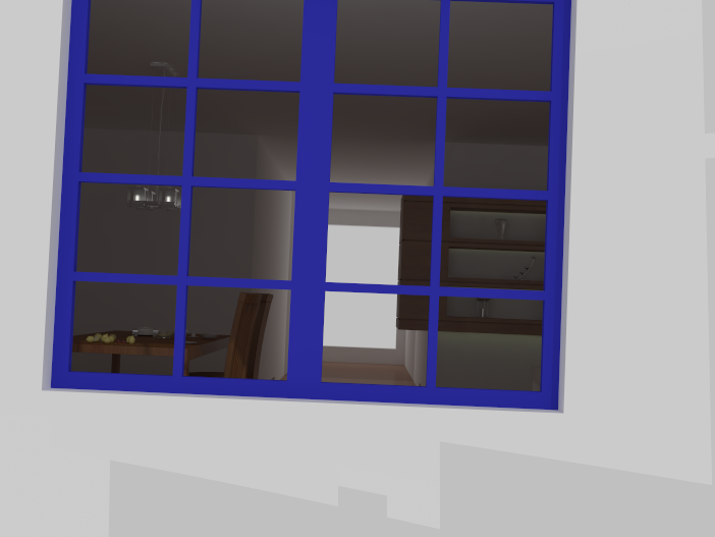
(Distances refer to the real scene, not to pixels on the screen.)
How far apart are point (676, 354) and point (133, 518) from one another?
6.03 ft

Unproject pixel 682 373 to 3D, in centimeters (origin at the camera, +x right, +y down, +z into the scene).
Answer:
(105, 34, 293)

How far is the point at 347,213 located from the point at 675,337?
39.5ft

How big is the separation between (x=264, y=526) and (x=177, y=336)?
2.24 ft

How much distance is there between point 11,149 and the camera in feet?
9.76

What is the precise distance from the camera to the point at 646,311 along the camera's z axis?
115 inches

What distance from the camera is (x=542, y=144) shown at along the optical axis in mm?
8078

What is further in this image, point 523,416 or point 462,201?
point 462,201

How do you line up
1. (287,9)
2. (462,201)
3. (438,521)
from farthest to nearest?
(462,201) > (287,9) > (438,521)

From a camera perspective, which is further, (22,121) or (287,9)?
(287,9)

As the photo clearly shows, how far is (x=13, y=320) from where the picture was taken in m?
2.96

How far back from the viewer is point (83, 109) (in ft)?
10.1

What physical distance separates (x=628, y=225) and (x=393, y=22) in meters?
2.22

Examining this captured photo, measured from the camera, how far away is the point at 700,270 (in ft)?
9.64

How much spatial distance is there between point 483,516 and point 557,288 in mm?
783

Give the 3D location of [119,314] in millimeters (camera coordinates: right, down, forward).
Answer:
(-2151, 414, 8164)

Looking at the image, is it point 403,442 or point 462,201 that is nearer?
point 403,442

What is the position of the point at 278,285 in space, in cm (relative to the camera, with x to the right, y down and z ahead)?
(-26, 6, 303)

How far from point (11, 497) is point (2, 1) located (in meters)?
1.63

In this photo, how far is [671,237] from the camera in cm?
294

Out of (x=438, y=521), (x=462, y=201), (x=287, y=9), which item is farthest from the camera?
(x=462, y=201)

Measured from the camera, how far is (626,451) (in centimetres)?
292

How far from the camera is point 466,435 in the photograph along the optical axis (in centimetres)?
293
